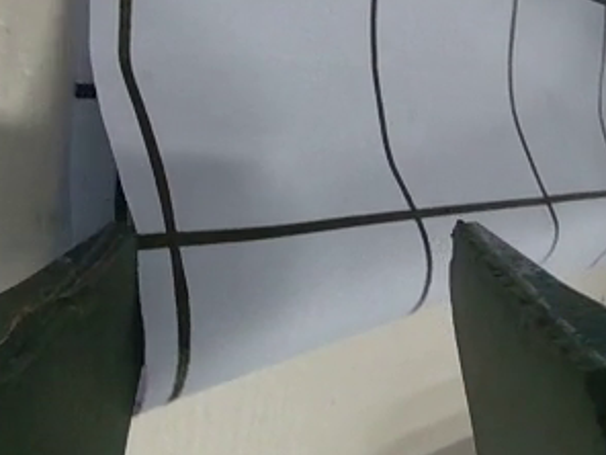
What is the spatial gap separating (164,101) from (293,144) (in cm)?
4.1

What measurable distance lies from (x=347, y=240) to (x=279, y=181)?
2.7 cm

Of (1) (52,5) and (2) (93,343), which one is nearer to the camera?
(2) (93,343)

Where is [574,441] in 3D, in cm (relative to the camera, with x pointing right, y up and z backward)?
(2.7, -2.1, -8.3)

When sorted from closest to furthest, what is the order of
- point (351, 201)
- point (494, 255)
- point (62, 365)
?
point (62, 365)
point (494, 255)
point (351, 201)

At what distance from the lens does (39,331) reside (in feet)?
0.30

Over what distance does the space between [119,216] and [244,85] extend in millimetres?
43

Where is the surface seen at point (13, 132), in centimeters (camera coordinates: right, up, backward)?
(-5.2, 1.7, -14.2)

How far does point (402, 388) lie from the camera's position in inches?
10.27

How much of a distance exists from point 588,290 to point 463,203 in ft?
0.50

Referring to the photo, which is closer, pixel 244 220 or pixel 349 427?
pixel 244 220

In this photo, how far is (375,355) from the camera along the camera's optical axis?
24.6 cm

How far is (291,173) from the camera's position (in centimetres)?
19.4

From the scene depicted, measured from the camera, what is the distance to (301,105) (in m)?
0.20

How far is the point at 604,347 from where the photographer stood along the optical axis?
8.9cm

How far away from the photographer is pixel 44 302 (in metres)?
0.10

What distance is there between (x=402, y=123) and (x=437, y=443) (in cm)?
11.9

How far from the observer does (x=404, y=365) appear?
259 millimetres

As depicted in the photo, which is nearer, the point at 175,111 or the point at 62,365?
the point at 62,365

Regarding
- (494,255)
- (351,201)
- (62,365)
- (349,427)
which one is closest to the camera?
(62,365)

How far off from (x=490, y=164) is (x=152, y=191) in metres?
0.14

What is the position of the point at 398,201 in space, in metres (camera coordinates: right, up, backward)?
(0.027, 0.008, -0.225)

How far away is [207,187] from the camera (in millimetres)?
173
